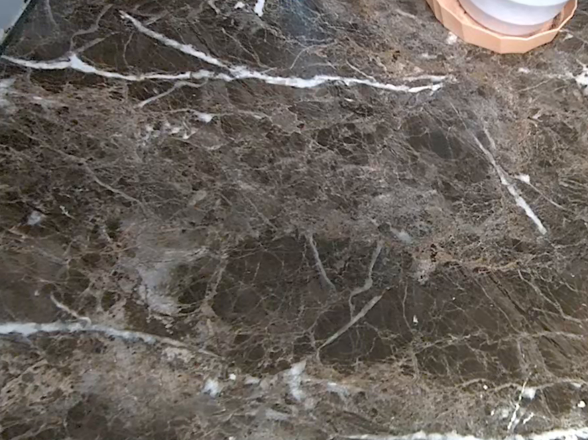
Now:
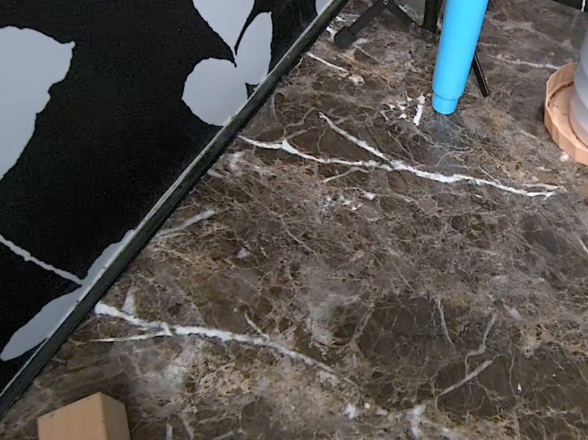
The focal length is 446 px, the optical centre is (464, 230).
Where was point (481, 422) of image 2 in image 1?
[374, 367]
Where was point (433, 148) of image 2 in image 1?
[284, 44]
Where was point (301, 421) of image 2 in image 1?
[149, 411]
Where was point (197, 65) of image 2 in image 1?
out of view
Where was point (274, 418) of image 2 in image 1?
[112, 416]
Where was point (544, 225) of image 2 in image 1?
[432, 126]
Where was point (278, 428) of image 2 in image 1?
[120, 426]
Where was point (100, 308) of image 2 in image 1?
out of view
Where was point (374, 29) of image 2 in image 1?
out of view
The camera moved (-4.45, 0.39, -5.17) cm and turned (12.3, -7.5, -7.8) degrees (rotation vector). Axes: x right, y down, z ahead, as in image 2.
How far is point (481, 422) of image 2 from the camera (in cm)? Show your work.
Match in image 1: (374, 367)
Lens distortion: small, but non-square pixels can throw off triangulation
Depth by eye ≈ 29.7 cm
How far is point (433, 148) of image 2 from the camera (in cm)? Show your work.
Match in image 1: (284, 44)
Lens distortion: small, but non-square pixels can throw off triangulation
Depth by eye ≈ 41.1 cm
